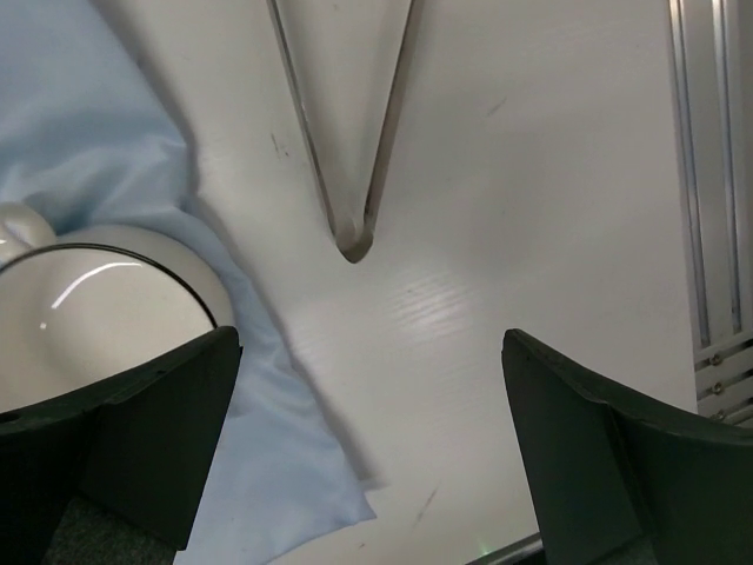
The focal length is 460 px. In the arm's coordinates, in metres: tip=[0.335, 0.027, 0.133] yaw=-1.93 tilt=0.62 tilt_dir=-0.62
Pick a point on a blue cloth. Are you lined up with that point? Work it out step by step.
Blue cloth: at (92, 152)
Where the gripper would land if lowered straight down: (341, 257)
Offset right in the picture: about -0.114 m
Offset up in the picture: about 0.056 m
Picture right, in the arm's axes = (cos(yaw), sin(yaw)) = (cos(-1.93), sin(-1.93)) = (-0.352, -0.936)
Picture up, in the arm's axes = (-sin(yaw), cos(yaw)) = (0.936, -0.352)
Move = offset right * picture right + offset up * picture up = -0.114 * (-0.352, -0.936) + 0.056 * (0.936, -0.352) = (0.093, 0.087) m
Goal = tip + move = (0.335, 0.027) + (0.093, 0.087) = (0.428, 0.114) m
Length of the move = sqrt(0.093^2 + 0.087^2) = 0.127 m
Lined up (within 0.02 m)? 0.127 >= 0.02, so no
